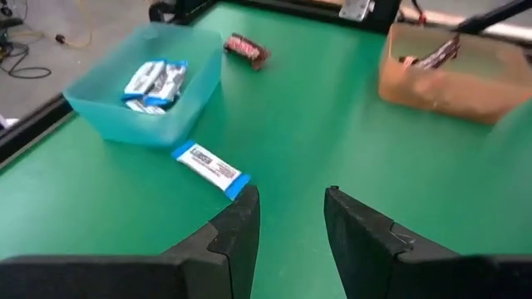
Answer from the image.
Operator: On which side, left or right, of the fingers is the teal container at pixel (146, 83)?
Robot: left
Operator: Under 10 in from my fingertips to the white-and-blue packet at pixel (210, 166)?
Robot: Yep.
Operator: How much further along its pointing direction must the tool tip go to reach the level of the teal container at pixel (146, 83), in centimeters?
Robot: 29
